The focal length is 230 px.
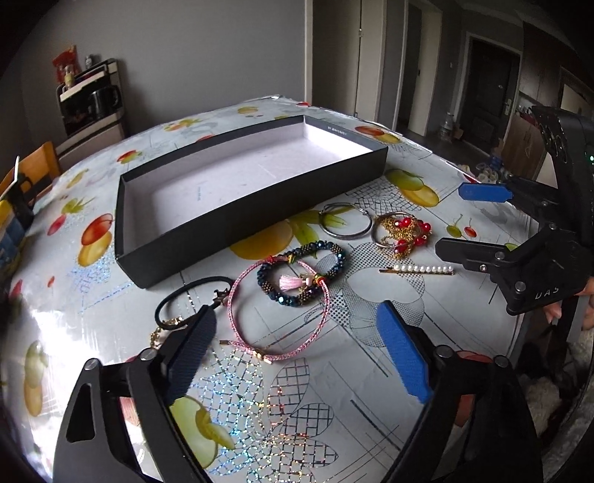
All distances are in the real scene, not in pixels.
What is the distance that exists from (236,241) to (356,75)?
8.183 ft

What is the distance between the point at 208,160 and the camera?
283mm

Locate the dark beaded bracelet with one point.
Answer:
(301,275)

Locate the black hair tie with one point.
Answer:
[186, 297]

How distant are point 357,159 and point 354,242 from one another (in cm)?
9.0

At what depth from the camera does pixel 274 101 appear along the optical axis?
595 millimetres

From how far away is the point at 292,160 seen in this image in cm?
28.8

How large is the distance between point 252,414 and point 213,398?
0.081ft

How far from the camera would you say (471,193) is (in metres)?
0.176

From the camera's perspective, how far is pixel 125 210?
0.191 metres

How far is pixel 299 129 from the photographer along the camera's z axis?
34.0 centimetres

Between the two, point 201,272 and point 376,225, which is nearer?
point 201,272

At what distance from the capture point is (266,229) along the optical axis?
0.200 meters

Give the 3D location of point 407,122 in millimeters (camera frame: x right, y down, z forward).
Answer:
(1639, -1832, 2763)

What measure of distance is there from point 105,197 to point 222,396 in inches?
13.56

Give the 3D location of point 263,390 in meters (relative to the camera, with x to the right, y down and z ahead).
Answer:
(-0.019, 0.081, 0.109)

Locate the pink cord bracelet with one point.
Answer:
(277, 315)

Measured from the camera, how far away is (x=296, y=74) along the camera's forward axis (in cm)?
132.9

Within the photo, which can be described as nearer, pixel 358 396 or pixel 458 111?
pixel 358 396

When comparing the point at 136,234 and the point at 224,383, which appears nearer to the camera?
the point at 224,383
